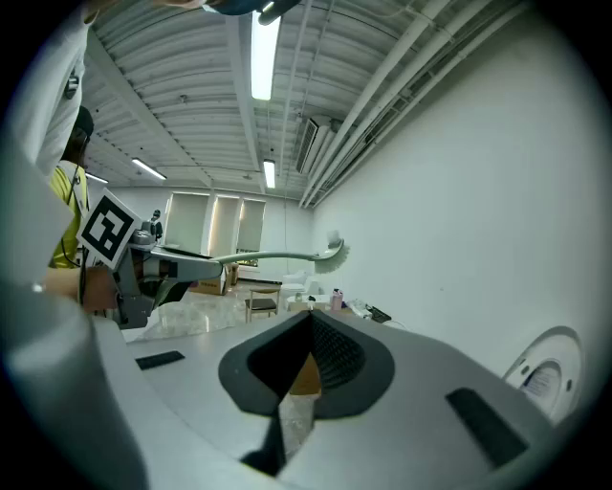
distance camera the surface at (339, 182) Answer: 2.63 m
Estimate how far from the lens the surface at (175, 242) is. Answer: 3.61 m
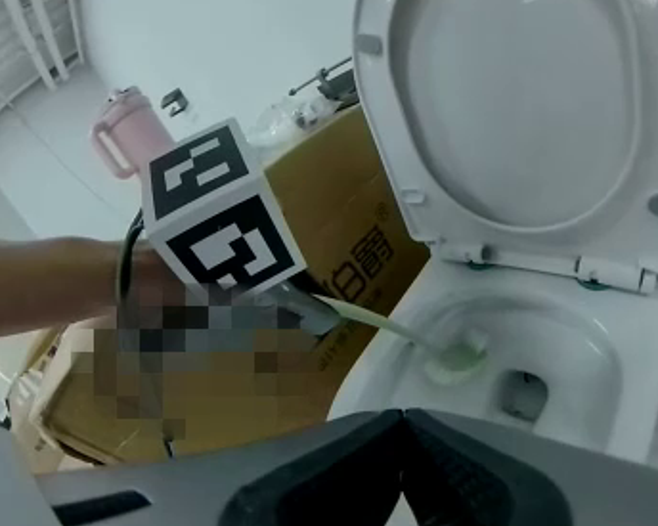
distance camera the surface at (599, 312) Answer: 0.23 m
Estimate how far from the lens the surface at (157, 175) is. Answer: 0.15 m
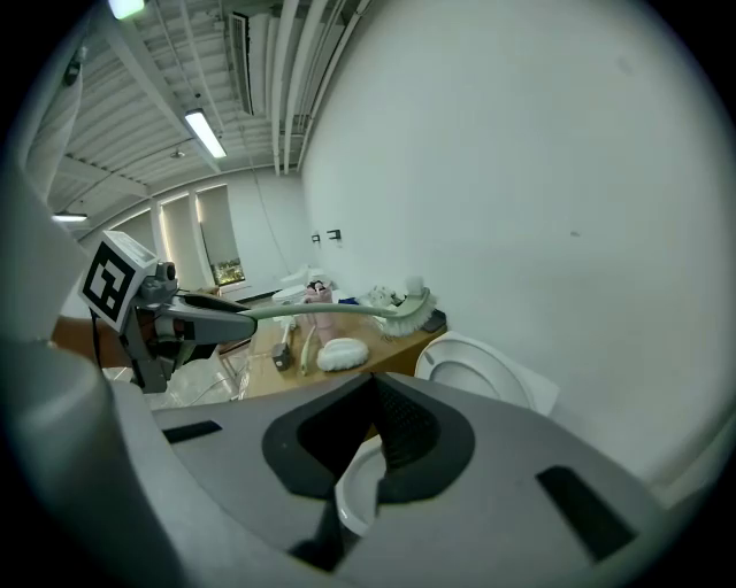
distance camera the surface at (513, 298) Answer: 0.41 m
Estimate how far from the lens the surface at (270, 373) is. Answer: 0.54 m
